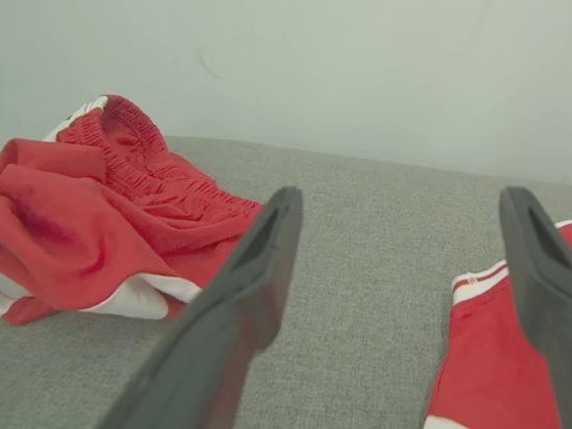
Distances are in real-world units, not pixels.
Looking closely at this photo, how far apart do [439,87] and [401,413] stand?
39.4 centimetres

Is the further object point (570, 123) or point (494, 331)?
point (570, 123)

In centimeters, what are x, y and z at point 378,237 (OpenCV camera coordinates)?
(5.9, 1.5, 32.2)

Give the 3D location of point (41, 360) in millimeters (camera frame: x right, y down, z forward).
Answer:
(-108, 65, 262)

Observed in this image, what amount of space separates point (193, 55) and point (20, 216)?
1.195 feet

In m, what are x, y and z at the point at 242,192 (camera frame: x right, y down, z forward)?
(-0.030, -0.016, 0.375)

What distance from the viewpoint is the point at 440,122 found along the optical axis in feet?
1.782

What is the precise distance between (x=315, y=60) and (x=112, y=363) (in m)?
0.385

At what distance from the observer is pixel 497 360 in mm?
221

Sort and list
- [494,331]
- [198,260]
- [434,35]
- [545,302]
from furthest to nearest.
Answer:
[434,35]
[198,260]
[494,331]
[545,302]

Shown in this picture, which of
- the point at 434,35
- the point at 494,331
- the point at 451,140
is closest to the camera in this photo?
the point at 494,331

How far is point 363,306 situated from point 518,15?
373mm

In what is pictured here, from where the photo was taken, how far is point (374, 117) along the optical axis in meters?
0.559

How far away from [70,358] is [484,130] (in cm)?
45.1

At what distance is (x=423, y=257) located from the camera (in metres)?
0.303

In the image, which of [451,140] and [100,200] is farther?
[451,140]

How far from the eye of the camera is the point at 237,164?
0.418 metres

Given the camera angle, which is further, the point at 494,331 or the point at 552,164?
the point at 552,164

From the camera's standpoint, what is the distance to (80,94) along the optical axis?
63.2 centimetres

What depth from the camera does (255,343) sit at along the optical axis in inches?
3.56

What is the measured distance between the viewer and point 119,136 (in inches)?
15.04

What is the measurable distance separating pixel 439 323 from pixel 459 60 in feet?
1.133

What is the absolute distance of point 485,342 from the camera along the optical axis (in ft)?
0.748
